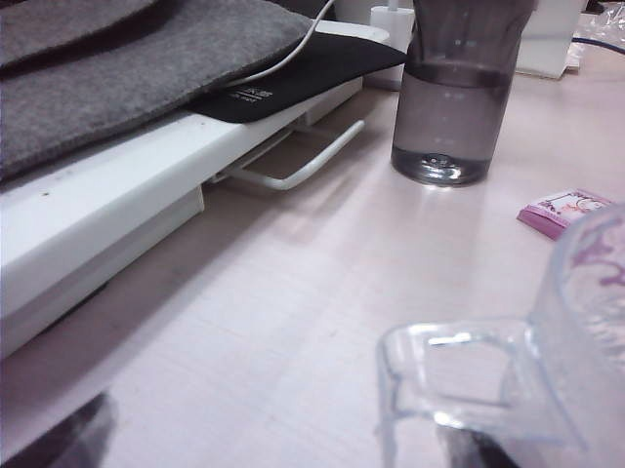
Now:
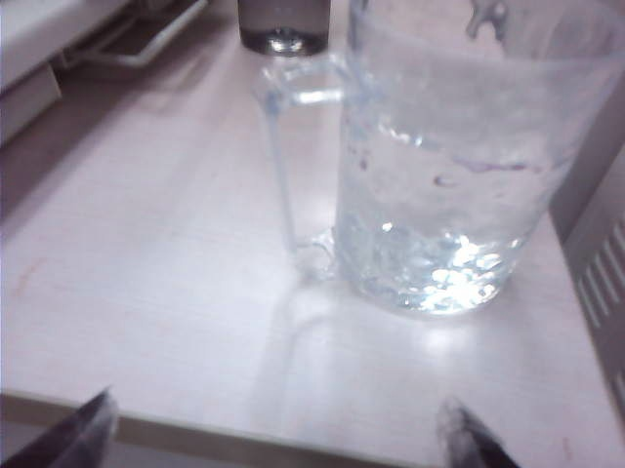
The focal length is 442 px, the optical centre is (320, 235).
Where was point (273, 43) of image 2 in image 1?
[427, 171]
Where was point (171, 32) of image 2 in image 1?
[322, 159]
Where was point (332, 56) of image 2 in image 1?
[491, 190]
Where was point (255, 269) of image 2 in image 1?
out of view
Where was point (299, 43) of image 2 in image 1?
[455, 173]
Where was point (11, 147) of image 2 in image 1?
[143, 260]
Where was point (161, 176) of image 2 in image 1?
[277, 326]
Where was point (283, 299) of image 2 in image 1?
out of view
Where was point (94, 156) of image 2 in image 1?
[216, 286]
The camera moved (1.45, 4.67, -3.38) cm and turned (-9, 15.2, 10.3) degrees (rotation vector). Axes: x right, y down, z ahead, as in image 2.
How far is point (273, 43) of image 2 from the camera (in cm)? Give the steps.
Same point in image 1: (427, 171)
Lens distortion: small
Corrected for the turn = (427, 171) rotated by (9, -15.2, -10.3) degrees = (290, 92)
Shift in y = 92 − 43 = 49 px
Pixels from centre = 92 − 235 = -143 px
Depth = (focal length × move down − pixels from centre × move ahead) / shift = (442 × 4.67 − (-143) × (-3.38)) / 49 = (2064.14 − 483.34) / 49 = 1580.8 / 49 = 32.3 cm
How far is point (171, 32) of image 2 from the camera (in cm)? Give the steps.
Same point in image 1: (322, 159)
Lens distortion: small
Corrected for the turn = (322, 159) rotated by (9, -15.2, -10.3) degrees = (178, 92)
Shift in y = 92 − 32 = 60 px
Pixels from centre = 92 − 235 = -143 px
Depth = (focal length × move down − pixels from centre × move ahead) / shift = (442 × 4.67 − (-143) × (-3.38)) / 60 = (2064.14 − 483.34) / 60 = 1580.8 / 60 = 26.3 cm
